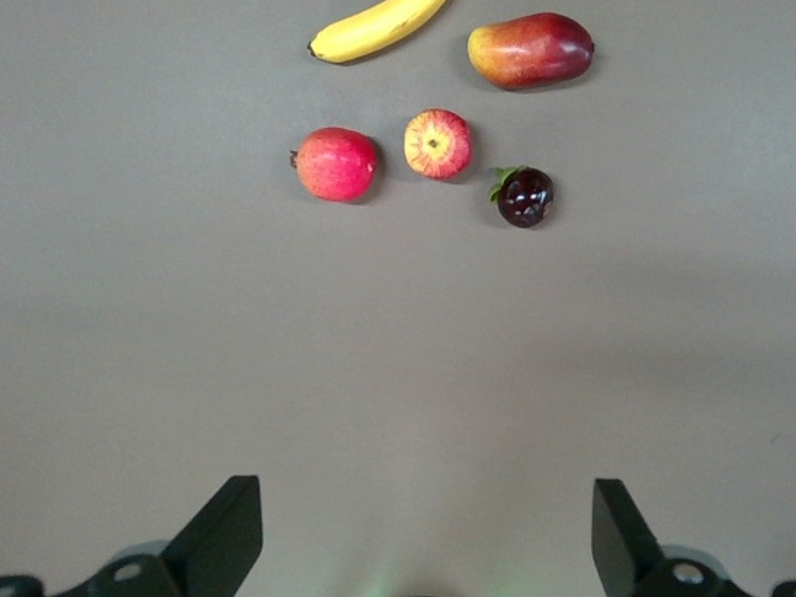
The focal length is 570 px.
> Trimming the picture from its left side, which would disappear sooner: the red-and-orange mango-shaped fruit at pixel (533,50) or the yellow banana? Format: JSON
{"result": "the yellow banana"}
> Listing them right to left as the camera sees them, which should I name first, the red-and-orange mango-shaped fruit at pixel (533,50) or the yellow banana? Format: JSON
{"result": "the red-and-orange mango-shaped fruit"}
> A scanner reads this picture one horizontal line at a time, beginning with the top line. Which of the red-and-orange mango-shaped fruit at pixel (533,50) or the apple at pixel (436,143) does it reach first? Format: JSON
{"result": "the red-and-orange mango-shaped fruit"}
